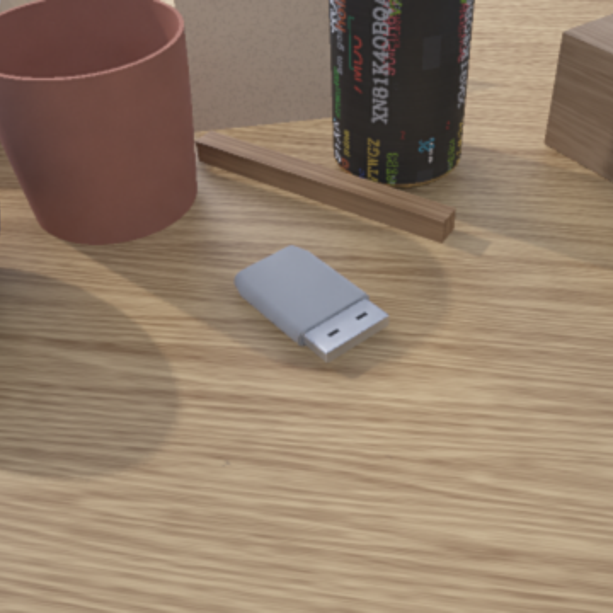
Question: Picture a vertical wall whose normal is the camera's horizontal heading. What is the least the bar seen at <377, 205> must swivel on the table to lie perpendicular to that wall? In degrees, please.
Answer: 54°

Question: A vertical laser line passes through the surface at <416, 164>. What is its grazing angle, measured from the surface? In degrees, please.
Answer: 0°

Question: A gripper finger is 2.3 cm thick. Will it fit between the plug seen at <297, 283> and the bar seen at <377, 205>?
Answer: yes

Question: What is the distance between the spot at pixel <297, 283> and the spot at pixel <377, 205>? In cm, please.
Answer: 5.3 cm

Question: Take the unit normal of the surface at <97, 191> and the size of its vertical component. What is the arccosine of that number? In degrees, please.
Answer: 85°

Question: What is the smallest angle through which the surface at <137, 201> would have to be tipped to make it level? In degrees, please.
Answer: 85°

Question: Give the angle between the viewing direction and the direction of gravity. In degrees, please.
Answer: 48°

